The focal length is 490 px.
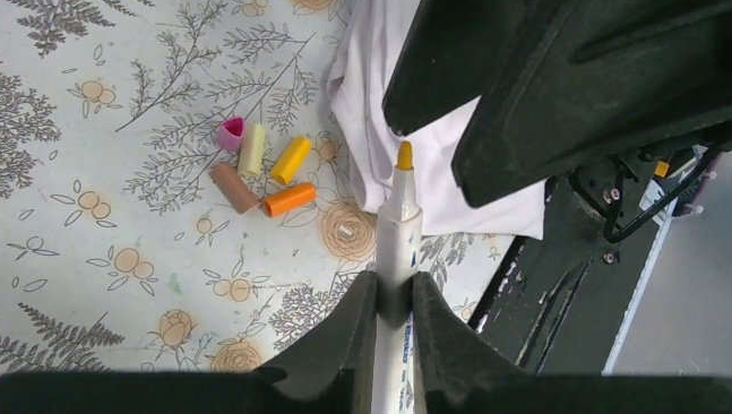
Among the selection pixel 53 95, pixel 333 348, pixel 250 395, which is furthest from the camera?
pixel 53 95

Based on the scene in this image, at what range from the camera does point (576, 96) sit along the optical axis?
100 millimetres

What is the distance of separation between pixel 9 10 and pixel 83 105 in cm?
5.8

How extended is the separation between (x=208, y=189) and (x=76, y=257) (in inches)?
2.92

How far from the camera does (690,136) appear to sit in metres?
0.372

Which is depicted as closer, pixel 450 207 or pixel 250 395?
pixel 250 395

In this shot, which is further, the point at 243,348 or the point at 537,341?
the point at 537,341

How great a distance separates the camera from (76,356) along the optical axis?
25.2cm

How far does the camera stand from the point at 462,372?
73 millimetres

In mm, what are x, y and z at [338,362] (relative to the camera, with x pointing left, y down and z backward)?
(4, 25, -80)

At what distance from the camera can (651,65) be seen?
0.101 meters

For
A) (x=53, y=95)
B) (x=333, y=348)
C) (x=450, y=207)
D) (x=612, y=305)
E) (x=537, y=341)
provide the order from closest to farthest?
(x=333, y=348)
(x=53, y=95)
(x=450, y=207)
(x=537, y=341)
(x=612, y=305)

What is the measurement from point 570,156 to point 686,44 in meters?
0.034

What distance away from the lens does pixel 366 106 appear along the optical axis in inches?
12.52

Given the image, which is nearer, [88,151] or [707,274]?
[88,151]

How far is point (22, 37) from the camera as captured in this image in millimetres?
267

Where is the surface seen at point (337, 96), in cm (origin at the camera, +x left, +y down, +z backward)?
(1.7, -7.0, -31.2)

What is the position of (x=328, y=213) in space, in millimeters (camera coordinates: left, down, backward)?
(23, 4, -314)

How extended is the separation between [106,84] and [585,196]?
0.350 meters

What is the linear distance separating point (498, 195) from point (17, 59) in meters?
0.271

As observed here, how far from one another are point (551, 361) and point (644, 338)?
0.352ft

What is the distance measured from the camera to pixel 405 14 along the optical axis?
324mm

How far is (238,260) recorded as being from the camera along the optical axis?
28.9cm
